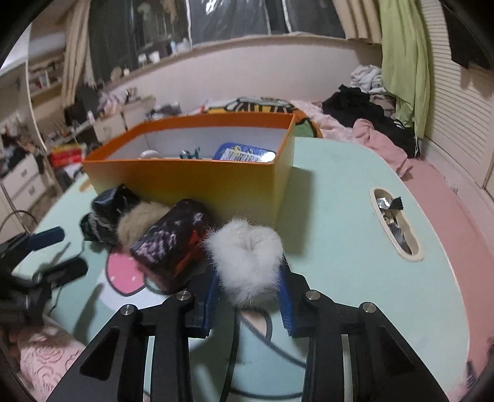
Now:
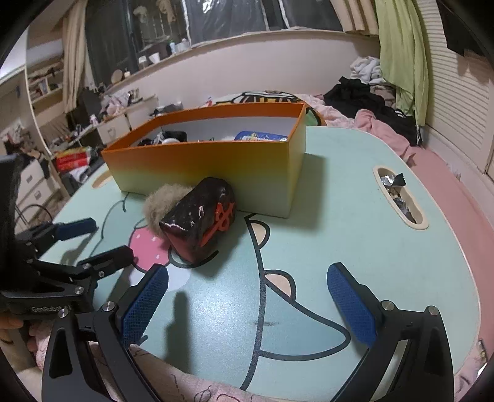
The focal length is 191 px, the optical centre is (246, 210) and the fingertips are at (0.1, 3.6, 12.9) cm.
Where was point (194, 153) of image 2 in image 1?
[173, 170]
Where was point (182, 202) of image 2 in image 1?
[156, 228]
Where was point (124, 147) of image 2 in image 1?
[102, 158]
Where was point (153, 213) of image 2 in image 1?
[127, 236]
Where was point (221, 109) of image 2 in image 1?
[209, 118]
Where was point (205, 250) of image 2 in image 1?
[177, 280]
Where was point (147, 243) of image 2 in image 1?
[123, 262]
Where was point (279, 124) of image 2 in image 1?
[268, 136]
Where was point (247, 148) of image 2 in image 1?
[229, 168]
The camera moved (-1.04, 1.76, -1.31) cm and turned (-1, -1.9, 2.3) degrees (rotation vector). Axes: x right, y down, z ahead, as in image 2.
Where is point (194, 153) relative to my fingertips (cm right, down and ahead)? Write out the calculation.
Match in image 1: (173, 170)
Lens distortion: too large to triangulate
Depth by eye ≈ 14.1 cm
Right of the camera ≈ -4.0 cm
Down from the camera ≈ -4.5 cm
Offset = (right, down, depth) − fingertips = (-4.0, -4.5, 14.1) − (0.1, 3.6, 12.9) = (-4.1, -8.1, 1.2) cm
Between the fingers? no
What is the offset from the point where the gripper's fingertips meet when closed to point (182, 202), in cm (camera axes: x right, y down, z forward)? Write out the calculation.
Match in image 1: (156, 228)
Lens distortion: small
Without the rotation = (156, 228) rotated by (1, 1.9, -2.3) degrees = (164, 228)
Shift in y = 228 − 202 = 26 px
Pixels from centre = 228 − 210 = 18 px
Depth = (focal length × move down − pixels from centre × move ahead) ÷ shift = (191 × 1.76 − 18 × (-1.31)) ÷ 26 = (336.16 − (-23.58)) ÷ 26 = 359.74 ÷ 26 = 13.8 cm
Right of the camera ≈ -4.8 cm
Down from the camera ≈ -0.6 cm
Offset = (right, down, depth) − fingertips = (-4.8, -0.6, 13.8) − (0.1, 3.6, 12.9) = (-4.9, -4.2, 0.9) cm
Between the fingers? no
